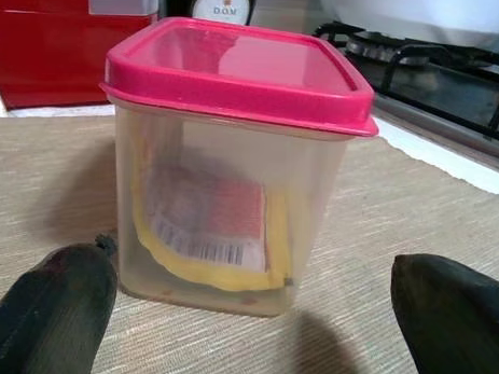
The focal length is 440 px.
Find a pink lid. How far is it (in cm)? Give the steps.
Position in the image: (313, 91)
Opposite edges: (108, 53), (371, 91)
Apparent span = √((371 - 108)² + (91 - 53)²) = 266 px
Real span ≈ 6.0 cm
Distance from the camera = focal length · real span / apparent span = 440 · 6.0 / 266 = 9.9 cm
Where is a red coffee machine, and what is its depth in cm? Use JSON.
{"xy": [46, 21], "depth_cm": 23.7}
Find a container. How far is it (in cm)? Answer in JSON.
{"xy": [238, 118], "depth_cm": 9.5}
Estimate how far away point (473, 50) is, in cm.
42.3
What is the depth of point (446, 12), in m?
0.384
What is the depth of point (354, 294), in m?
0.141
